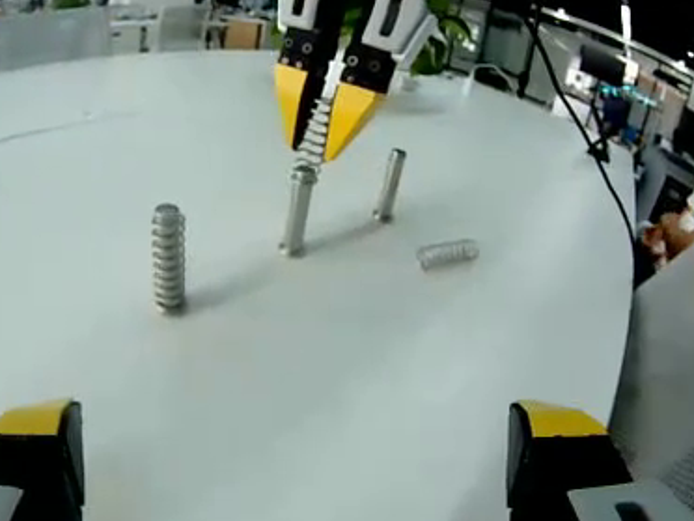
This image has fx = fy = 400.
Q: quick q: the surface at (x=215, y=269) under 100 mm from the cam?
A: no
Q: What's the camera depth reading for the surface at (x=357, y=174)? I need it in millimeters.
A: 389 mm, roughly.
Q: depth from camera for the surface at (x=101, y=348)
I need it in millimeters.
A: 158 mm.
Q: depth of the surface at (x=612, y=165)
I need it in millimeters.
A: It's 842 mm away.
Q: the depth at the surface at (x=403, y=180)? I need it in millimeters.
A: Close to 406 mm.
Q: How much is the distance from the surface at (x=101, y=348) to the surface at (x=357, y=174)? I need it in millimeters.
A: Looks like 293 mm.
